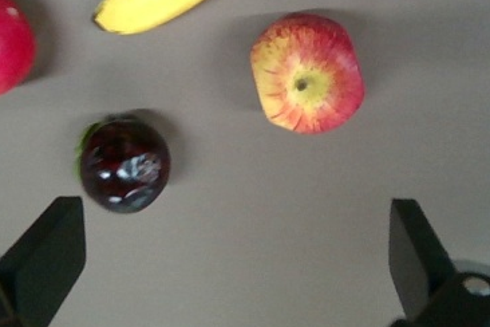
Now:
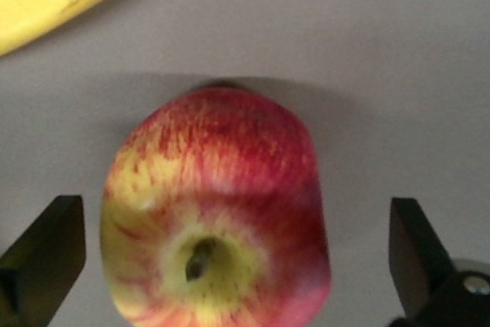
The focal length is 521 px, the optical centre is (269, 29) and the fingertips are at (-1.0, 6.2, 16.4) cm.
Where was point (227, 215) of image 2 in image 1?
[312, 59]
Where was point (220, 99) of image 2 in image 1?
[298, 17]
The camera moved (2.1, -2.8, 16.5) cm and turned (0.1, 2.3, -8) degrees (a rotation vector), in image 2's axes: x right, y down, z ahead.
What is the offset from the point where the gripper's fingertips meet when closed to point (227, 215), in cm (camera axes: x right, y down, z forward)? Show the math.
In image 1: (312, 59)
Lens distortion: small
Corrected for the turn = (312, 59) rotated by (-0.1, -2.3, 8) degrees = (286, 64)
Parallax in y = 64 - 215 = -151 px
Pixels from centre = 64 - 29 = 35 px
Depth = (focal length · move down - pixels from centre · move ahead) / parallax = (521 · (-2.8) - 35 · 16.5) / (-151) = (-1458.8 - 577.5) / (-151) = -2036.3 / (-151) = 13.5 cm
Right of the camera = (x - centre x) · depth / focal length = (227 - 269) · 13.5 / 521 = -1.1 cm
Down from the camera = (y - centre y) · depth / focal length = (215 - 29) · 13.5 / 521 = 4.8 cm
Offset = (right, down, depth) - fingertips = (-1.1, 4.8, 13.5) - (-1.0, 6.2, 16.4) = (-0.1, -1.4, -2.9) cm
Between the fingers? maybe
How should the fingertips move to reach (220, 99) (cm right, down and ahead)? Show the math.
In image 1: (298, 17)
Lens distortion: small
Corrected for the turn = (298, 17) rotated by (-0.1, -2.3, 8) degrees = (278, 21)
Parallax in y = 21 - 99 = -78 px
Pixels from centre = 21 - 29 = -8 px
Depth = (focal length · move down - pixels from centre · move ahead) / parallax = (521 · (-2.8) - (-8) · 16.5) / (-78) = (-1458.8 - (-132)) / (-78) = -1326.8 / (-78) = 17.0 cm
Right of the camera = (x - centre x) · depth / focal length = (220 - 269) · 17.0 / 521 = -1.6 cm
Down from the camera = (y - centre y) · depth / focal length = (99 - 29) · 17.0 / 521 = 2.3 cm
Offset = (right, down, depth) - fingertips = (-1.6, 2.3, 17.0) - (-1.0, 6.2, 16.4) = (-0.6, -3.9, 0.6) cm
Between the fingers? no
